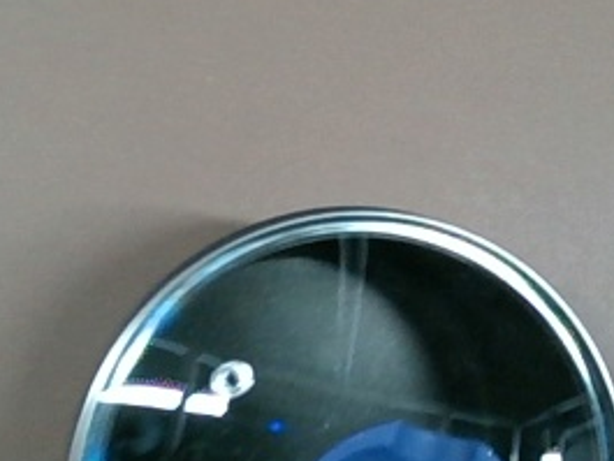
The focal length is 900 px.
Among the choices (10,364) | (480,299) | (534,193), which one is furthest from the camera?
(534,193)

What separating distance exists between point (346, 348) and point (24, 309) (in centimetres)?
12.2

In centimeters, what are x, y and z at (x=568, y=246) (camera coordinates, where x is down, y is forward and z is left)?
(0.7, 37.2, -10.9)

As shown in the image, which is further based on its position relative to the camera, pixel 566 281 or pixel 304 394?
pixel 566 281

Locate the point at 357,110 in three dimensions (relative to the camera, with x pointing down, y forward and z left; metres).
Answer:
(-0.047, 0.360, -0.020)

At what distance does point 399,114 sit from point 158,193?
101 mm

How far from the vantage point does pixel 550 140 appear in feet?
1.224

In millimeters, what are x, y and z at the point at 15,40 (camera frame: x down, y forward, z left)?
(-70, 340, 109)

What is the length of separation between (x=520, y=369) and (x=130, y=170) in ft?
0.530

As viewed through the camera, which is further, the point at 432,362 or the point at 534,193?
the point at 534,193

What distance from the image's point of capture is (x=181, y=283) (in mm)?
261

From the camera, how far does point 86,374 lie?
33.6 cm

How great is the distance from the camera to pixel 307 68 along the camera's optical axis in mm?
358

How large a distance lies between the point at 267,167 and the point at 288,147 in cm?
1.2

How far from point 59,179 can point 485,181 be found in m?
0.168

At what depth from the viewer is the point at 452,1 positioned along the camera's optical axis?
0.369 m

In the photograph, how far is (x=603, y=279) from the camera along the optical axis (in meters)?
0.374

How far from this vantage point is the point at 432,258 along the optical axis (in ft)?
0.933

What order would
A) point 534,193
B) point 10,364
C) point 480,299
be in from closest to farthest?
point 480,299 < point 10,364 < point 534,193

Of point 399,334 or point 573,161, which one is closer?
point 399,334

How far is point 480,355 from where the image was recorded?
13.18 inches

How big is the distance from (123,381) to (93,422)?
1.4cm

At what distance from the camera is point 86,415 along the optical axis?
25.2 cm
